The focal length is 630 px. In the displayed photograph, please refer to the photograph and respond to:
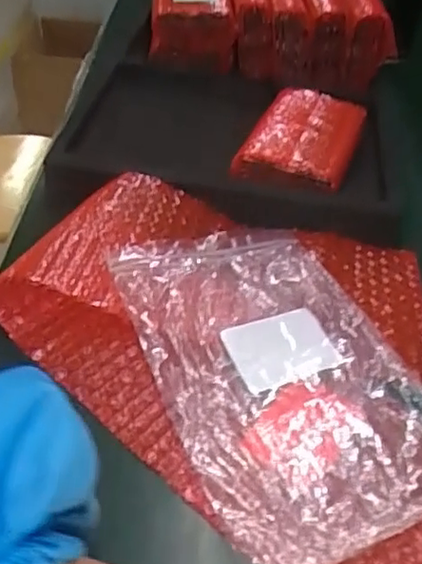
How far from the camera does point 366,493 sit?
35.3 centimetres

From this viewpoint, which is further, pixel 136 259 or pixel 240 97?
pixel 240 97

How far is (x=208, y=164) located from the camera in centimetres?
83.4

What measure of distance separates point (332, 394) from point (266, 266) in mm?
121

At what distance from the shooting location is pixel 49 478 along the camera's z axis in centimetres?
22.4

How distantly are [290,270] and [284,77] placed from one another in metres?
0.33

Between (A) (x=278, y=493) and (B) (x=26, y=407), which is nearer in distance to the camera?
(B) (x=26, y=407)

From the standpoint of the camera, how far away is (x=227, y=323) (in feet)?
1.44

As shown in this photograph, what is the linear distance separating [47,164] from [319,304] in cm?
25.2

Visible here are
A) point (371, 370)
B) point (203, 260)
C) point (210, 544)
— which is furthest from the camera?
point (203, 260)

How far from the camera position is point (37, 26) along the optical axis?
77.64 inches

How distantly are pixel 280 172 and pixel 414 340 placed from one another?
17.4 cm

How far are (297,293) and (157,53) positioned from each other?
39.0 cm

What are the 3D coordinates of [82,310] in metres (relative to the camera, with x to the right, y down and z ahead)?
(-0.086, 0.019, 0.423)

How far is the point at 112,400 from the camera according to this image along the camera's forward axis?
15.31 inches

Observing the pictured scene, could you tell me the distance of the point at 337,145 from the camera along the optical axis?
21.88 inches

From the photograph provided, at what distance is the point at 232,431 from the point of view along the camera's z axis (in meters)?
0.38

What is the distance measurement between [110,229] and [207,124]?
0.36 m

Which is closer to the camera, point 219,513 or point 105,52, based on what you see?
point 219,513

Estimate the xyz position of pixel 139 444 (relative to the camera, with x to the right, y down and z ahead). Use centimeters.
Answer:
(-4.1, 9.3, 37.0)

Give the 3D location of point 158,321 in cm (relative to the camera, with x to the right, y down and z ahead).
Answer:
(-3.5, 2.6, 41.9)

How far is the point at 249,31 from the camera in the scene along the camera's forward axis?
0.67 m

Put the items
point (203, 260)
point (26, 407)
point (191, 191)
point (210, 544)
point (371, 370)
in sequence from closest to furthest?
point (26, 407), point (210, 544), point (371, 370), point (203, 260), point (191, 191)
